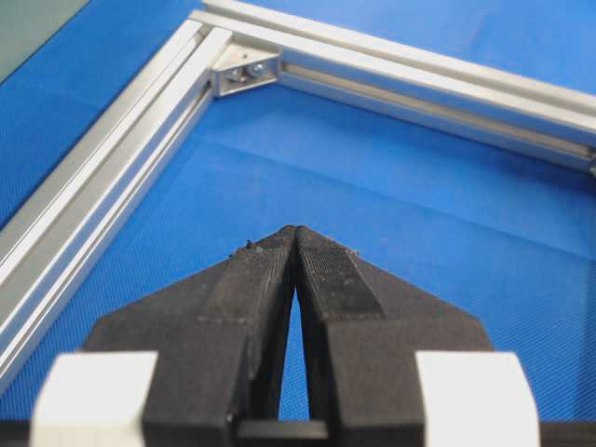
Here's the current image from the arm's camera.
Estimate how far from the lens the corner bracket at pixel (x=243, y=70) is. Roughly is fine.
The depth is 0.34 m.
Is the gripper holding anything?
No, the gripper is empty.
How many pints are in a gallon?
Eight pints.
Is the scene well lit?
Yes, bright and clear.
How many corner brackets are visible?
There is one corner bracket.
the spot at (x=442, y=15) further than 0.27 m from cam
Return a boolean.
True
